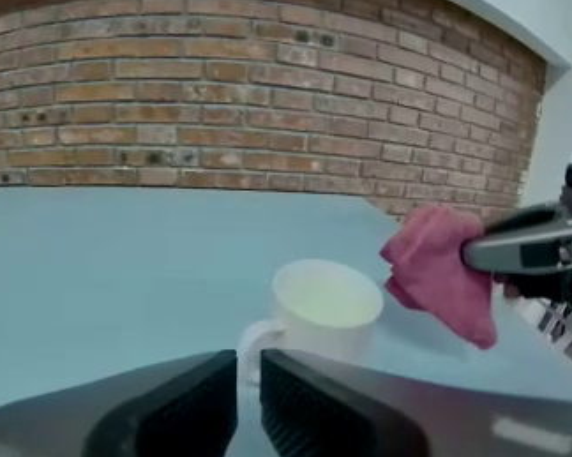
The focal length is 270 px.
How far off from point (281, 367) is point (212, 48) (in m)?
0.712

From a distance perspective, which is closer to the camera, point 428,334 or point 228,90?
point 428,334

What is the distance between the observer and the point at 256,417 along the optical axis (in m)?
0.174

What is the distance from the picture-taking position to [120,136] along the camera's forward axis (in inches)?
23.41

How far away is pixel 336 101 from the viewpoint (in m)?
0.692

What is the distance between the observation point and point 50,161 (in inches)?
22.18

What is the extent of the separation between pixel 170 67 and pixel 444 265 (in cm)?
69.5

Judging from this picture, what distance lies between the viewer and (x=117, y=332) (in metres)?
0.226

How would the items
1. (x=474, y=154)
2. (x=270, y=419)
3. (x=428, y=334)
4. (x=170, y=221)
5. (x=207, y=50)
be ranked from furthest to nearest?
(x=474, y=154) > (x=207, y=50) > (x=170, y=221) > (x=428, y=334) > (x=270, y=419)

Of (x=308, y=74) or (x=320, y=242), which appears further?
(x=308, y=74)

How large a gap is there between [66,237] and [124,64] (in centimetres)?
46.6

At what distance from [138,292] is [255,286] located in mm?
148

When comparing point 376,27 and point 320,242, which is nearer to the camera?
point 320,242

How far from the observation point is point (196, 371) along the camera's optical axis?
0.278ft

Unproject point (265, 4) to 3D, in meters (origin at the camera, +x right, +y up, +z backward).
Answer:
(-0.032, 0.566, -0.549)

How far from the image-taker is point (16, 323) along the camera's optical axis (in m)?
0.190

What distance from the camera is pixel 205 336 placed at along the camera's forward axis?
24.9cm

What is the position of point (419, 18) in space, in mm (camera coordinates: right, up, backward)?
(418, 609, -638)

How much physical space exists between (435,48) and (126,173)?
0.990 metres

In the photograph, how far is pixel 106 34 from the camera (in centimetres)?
48.1

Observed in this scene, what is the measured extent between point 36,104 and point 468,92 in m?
1.331

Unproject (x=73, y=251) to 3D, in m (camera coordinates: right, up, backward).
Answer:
(-0.329, -0.040, -0.336)

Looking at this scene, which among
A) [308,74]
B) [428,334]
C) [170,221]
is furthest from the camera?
[308,74]
